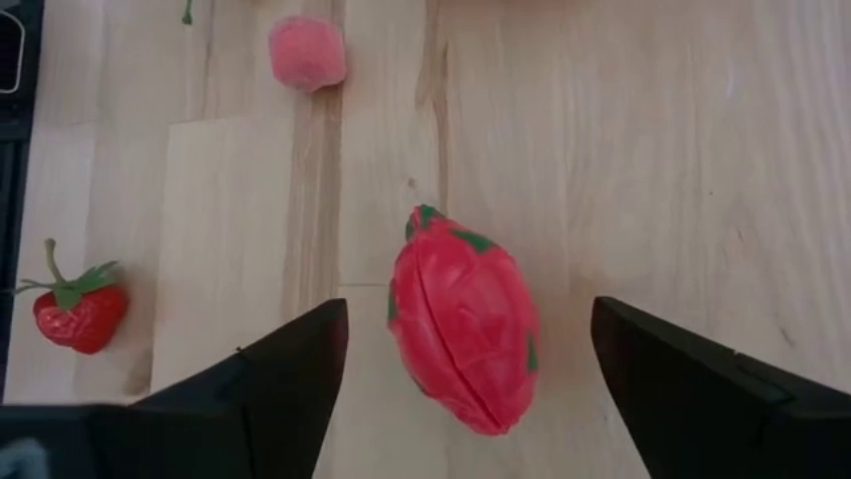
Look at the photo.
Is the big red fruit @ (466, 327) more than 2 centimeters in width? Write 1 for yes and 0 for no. 1
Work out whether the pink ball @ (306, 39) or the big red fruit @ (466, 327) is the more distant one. the pink ball
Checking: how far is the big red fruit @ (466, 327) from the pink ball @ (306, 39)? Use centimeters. I'd say 13.2 centimeters.
